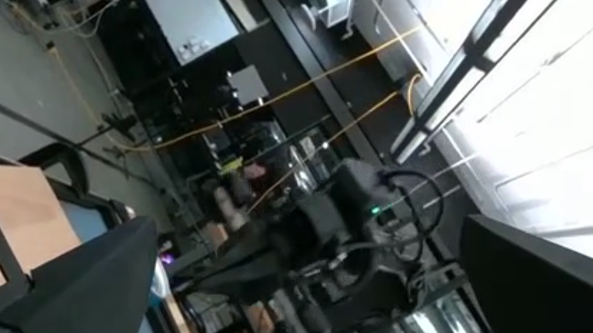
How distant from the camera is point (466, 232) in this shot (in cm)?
10.9

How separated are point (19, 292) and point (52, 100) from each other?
11.164 ft

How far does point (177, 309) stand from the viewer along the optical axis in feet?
2.78

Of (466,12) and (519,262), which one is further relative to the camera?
(466,12)

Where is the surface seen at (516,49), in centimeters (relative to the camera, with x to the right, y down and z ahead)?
(110.3, -59.2, 237.9)

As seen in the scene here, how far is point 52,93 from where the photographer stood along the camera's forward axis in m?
3.08

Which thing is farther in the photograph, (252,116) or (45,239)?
(252,116)

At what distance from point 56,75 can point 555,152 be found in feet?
11.96

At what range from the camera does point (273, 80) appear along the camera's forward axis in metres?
4.28

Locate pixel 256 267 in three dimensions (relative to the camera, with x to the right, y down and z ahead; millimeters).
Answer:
(-37, 92, 424)

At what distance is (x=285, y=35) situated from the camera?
4.32m

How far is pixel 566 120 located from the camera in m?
3.02

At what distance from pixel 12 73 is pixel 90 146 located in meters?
0.82

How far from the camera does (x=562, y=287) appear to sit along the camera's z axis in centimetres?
7.9

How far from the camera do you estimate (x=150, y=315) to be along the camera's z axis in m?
0.77

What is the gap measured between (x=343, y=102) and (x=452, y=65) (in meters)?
1.65

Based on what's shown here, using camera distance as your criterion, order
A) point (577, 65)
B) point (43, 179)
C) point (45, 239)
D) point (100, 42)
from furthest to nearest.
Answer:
point (100, 42) > point (577, 65) > point (43, 179) > point (45, 239)

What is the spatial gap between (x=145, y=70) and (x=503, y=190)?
10.933 ft

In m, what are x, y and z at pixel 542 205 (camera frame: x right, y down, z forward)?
(1.902, 0.298, 3.713)

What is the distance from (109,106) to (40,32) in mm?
858

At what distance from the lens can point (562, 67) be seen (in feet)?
9.24

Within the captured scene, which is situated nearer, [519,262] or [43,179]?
[519,262]

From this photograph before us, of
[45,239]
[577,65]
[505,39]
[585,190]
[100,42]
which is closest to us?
[45,239]
